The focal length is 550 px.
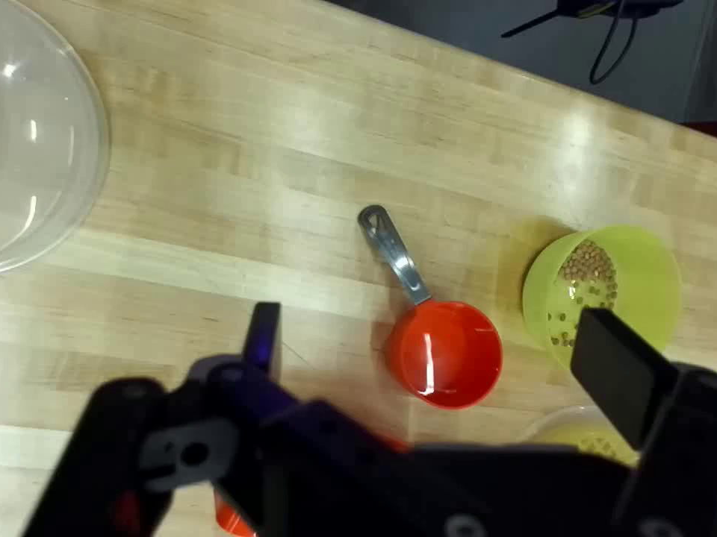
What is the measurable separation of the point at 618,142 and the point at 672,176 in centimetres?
6.2

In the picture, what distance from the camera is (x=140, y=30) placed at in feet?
1.069

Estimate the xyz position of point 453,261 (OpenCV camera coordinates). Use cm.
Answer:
(7.1, -0.5, 41.6)

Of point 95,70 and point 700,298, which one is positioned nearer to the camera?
point 95,70

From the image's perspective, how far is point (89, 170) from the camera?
1.066 ft

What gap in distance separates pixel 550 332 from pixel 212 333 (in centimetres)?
26.4

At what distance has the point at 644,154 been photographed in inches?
17.98

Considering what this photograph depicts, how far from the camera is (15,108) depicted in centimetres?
30.7

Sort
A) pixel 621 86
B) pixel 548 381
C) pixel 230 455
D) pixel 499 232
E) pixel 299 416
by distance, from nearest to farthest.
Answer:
pixel 299 416, pixel 230 455, pixel 499 232, pixel 548 381, pixel 621 86

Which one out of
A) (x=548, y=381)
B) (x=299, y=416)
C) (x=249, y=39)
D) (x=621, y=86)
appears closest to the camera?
(x=299, y=416)

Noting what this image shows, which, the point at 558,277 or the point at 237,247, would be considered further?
the point at 558,277

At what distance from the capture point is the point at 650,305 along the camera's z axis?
44.2 centimetres

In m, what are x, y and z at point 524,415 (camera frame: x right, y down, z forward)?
(0.133, 0.118, 0.449)

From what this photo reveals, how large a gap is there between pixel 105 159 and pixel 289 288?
14.3 centimetres

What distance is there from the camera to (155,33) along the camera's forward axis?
0.329m

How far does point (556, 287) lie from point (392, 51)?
220mm

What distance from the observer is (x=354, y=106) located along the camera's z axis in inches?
14.80

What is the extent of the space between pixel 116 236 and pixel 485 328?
25.6 cm

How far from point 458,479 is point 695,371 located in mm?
70

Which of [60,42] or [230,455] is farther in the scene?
[60,42]

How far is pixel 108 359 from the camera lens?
0.342 metres

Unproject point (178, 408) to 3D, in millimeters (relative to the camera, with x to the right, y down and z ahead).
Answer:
(-36, 28, 109)

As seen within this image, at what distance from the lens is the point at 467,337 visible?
41.0 centimetres
